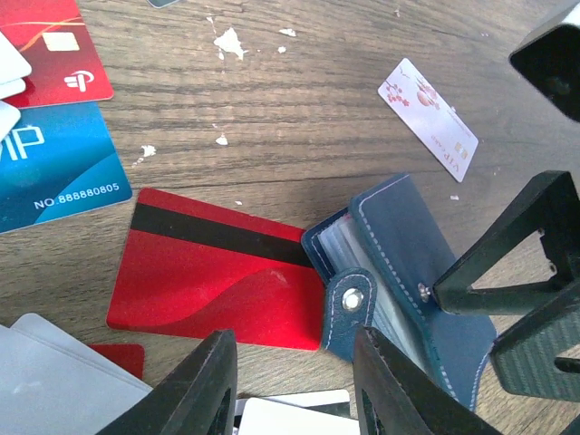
Would the card holder near (x=385, y=239) have to move leftward in the picture to reach its centre?
=> yes
Which vertical rule-of-thirds line is the card holder near (x=385, y=239) nearer to: right or left?
=> right
